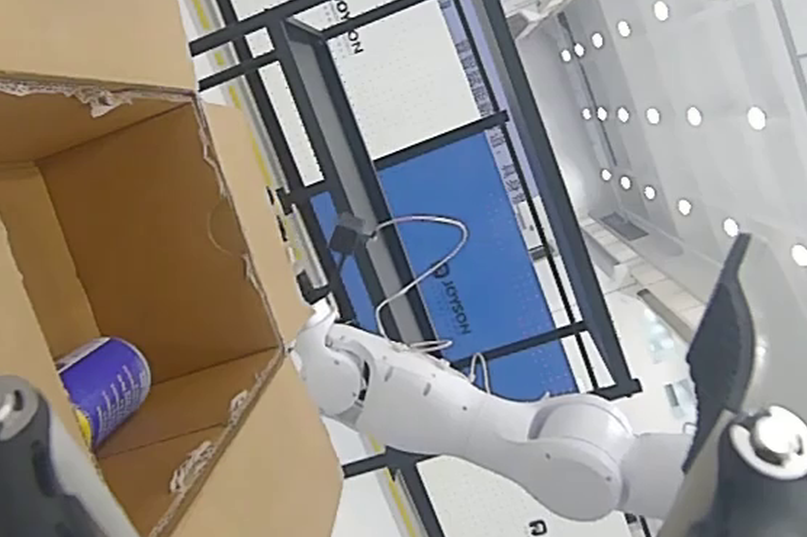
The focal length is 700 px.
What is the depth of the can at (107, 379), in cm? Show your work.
True span ≈ 6.2 cm
Endpoints: (90, 341), (126, 421)
Span in the image = √((126 - 90)² + (421 - 341)²) = 88 px
Depth = focal length × true span / span in the image = 700 × 6.2 / 88 = 49.3 cm
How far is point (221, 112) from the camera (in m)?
0.639
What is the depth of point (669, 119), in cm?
641.8
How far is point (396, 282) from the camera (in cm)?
135.8
